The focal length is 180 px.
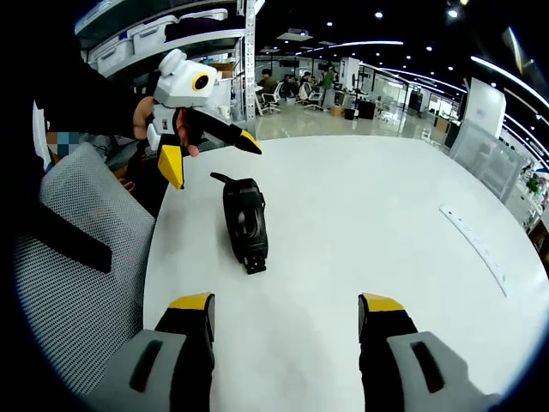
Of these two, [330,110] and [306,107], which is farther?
[306,107]

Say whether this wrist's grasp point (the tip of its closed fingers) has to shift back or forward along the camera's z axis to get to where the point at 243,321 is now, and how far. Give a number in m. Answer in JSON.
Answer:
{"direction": "forward", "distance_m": 0.041}

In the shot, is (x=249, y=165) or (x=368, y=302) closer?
(x=368, y=302)

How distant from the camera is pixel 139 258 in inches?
8.70

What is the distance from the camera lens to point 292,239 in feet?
0.830

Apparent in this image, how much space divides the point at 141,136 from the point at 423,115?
6.812m

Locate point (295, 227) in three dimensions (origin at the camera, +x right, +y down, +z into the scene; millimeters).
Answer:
(21, 24, 272)

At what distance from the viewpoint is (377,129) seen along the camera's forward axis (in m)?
3.429

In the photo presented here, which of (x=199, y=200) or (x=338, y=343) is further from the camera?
(x=199, y=200)

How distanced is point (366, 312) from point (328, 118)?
4379mm

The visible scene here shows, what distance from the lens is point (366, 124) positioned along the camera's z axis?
3.652 m

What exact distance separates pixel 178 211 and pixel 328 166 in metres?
0.341

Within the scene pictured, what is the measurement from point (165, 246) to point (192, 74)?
0.828 ft

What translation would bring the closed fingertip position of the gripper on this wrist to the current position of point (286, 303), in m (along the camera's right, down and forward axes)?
(0.001, 0.041, 0.059)

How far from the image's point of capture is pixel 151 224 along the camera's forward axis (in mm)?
275

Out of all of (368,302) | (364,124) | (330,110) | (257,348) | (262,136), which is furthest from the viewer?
(330,110)

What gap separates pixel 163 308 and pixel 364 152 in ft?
1.990

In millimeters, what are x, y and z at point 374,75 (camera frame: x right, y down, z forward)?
(2929, -4242, 3995)

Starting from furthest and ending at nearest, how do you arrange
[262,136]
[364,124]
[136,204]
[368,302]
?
1. [364,124]
2. [262,136]
3. [136,204]
4. [368,302]

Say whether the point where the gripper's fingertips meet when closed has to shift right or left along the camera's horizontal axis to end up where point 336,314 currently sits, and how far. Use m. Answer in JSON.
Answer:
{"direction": "right", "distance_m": 0.057}

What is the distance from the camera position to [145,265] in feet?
0.747

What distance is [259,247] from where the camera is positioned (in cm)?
20.8

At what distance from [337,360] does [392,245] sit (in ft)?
0.616

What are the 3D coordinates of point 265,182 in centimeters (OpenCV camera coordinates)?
(-3.2, -5.7, 36.2)

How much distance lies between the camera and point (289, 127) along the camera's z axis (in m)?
3.143

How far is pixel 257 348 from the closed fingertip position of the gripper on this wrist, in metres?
0.084

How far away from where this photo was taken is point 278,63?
4.264m
